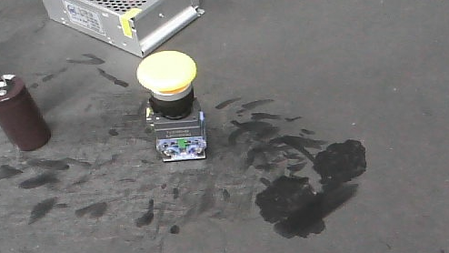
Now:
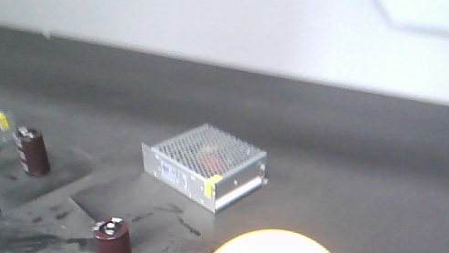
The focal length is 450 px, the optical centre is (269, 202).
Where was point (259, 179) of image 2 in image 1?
[193, 10]
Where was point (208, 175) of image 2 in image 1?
[124, 9]
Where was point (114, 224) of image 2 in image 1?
[5, 82]
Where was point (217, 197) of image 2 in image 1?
[141, 36]
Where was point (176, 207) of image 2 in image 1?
[95, 56]
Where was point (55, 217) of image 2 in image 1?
out of view
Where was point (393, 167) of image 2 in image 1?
out of view
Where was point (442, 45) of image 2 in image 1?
out of view
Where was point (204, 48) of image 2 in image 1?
out of view
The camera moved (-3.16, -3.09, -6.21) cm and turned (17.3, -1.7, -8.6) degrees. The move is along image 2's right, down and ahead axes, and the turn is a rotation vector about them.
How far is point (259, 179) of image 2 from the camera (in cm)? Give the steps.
In image 1: (193, 10)
Lens distortion: small
With the camera's turn undone = (193, 10) rotated by (-17.3, 1.7, 8.6) degrees = (230, 149)
Disparity in y = 149 - 179 = -30 px
Pixels from centre = 149 - 202 = -53 px
Depth = (focal length * move down - pixels from centre * move ahead) / disparity = (450 * (-3.09) - (-53) * (-6.21)) / (-30) = (-1390.5 - 329.13) / (-30) = -1719.63 / (-30) = 57.3 cm
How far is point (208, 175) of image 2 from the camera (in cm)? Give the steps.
In image 1: (124, 9)
Lens distortion: small
With the camera's turn undone = (124, 9) rotated by (-17.3, 1.7, 8.6) degrees = (168, 140)
Disparity in x = 168 - 208 = -40 px
Pixels from centre = 168 - 269 = -101 px
Depth = (focal length * move right - pixels from centre * move ahead) / disparity = (450 * (-3.16) - (-101) * (-6.21)) / (-40) = (-1422 - 627.21) / (-40) = -2049.21 / (-40) = 51.2 cm
